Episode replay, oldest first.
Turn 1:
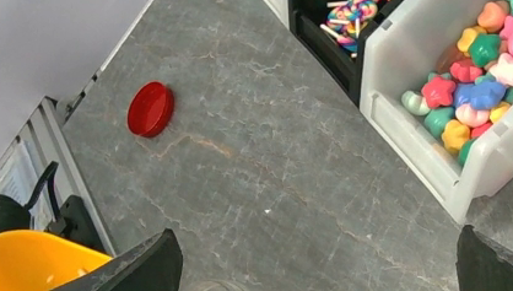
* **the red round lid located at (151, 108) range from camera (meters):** 0.623
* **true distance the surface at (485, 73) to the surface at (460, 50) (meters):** 0.024
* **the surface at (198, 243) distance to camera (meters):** 0.506
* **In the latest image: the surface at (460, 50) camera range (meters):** 0.369
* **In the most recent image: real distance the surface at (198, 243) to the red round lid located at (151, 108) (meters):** 0.188
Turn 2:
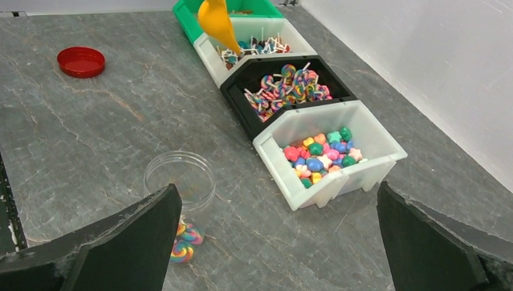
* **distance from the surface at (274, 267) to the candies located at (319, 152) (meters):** 0.188
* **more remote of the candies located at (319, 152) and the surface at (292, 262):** candies located at (319, 152)
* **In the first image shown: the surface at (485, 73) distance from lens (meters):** 0.360
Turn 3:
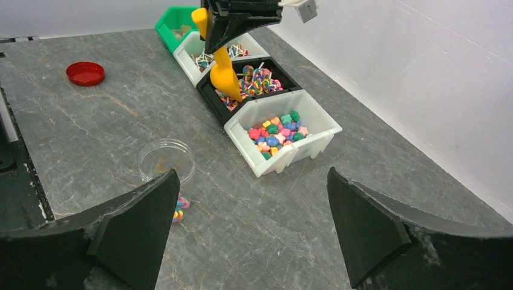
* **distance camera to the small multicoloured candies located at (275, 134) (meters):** 0.514
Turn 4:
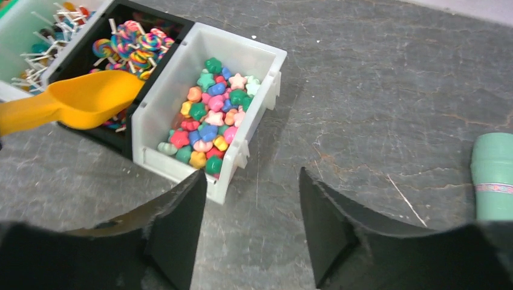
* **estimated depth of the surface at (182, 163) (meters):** 0.289
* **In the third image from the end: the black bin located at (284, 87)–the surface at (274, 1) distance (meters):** 0.498
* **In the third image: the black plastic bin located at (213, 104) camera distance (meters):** 0.508
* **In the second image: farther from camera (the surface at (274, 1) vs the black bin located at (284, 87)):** surface at (274, 1)
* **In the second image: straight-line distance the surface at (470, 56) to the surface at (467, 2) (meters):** 0.098
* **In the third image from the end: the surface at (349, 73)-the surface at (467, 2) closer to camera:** surface at (467, 2)
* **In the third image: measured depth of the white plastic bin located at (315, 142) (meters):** 0.466
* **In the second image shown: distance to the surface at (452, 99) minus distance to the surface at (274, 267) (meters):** 0.283
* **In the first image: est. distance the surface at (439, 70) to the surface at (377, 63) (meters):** 0.056
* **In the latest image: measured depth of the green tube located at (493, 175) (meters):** 0.277
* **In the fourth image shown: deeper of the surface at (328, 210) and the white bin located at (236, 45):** white bin located at (236, 45)
